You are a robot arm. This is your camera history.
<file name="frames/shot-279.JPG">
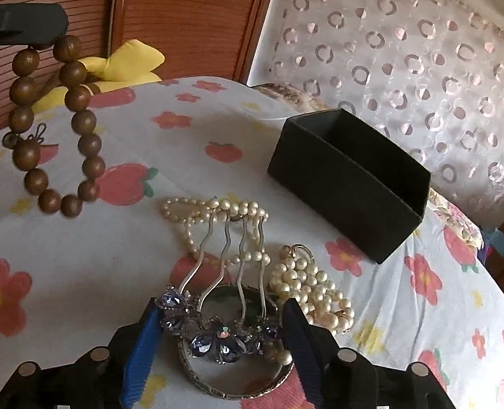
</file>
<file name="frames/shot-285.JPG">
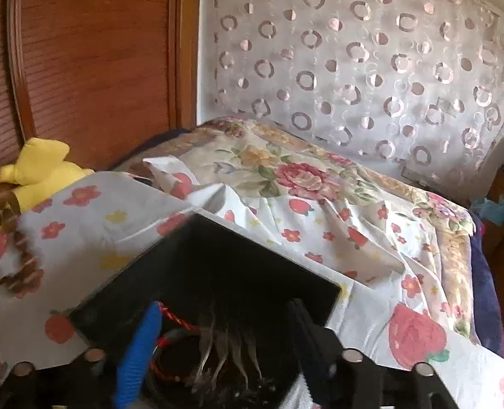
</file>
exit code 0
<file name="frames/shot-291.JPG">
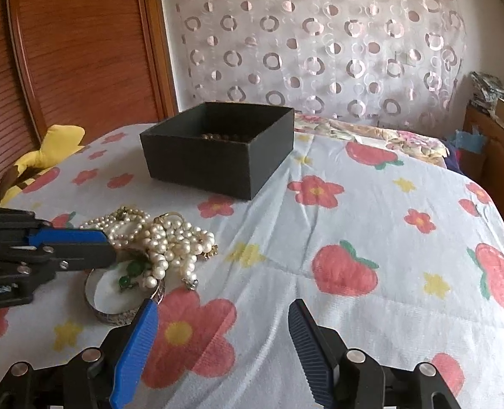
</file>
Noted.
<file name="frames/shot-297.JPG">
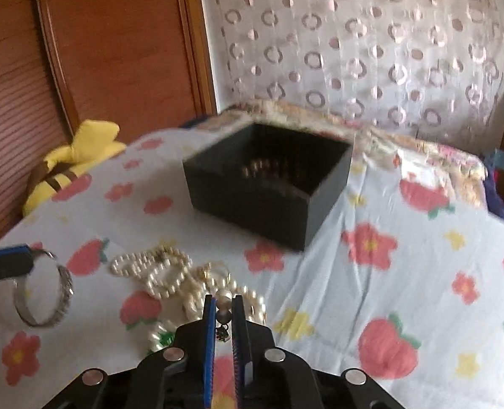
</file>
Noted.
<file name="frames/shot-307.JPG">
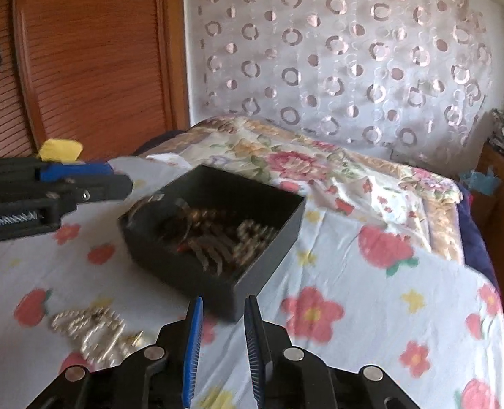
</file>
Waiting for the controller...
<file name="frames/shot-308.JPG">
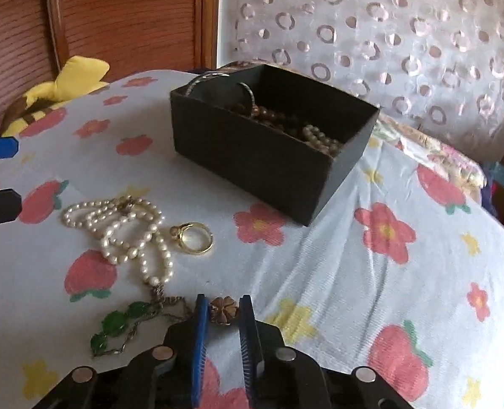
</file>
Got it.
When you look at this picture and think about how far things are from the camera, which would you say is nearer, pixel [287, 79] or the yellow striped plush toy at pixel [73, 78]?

Pixel [287, 79]

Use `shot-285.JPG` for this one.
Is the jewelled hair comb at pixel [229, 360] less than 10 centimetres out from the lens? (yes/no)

No

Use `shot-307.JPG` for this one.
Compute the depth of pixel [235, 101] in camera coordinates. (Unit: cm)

About 207 centimetres

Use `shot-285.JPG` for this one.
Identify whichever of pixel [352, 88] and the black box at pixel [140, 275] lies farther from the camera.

Pixel [352, 88]

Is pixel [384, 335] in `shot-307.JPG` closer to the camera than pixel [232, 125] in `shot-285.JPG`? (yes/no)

Yes

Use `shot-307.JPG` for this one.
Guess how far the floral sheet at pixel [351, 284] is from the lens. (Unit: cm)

About 23 centimetres

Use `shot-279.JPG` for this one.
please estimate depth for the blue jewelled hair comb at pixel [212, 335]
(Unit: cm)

About 10 centimetres

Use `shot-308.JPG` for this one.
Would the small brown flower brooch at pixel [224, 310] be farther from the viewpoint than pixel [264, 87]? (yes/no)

No

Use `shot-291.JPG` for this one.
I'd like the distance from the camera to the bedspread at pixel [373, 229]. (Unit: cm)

About 20 centimetres

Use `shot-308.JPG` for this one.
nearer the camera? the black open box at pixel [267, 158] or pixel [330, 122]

The black open box at pixel [267, 158]

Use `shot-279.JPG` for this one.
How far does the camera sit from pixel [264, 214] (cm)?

About 19 centimetres

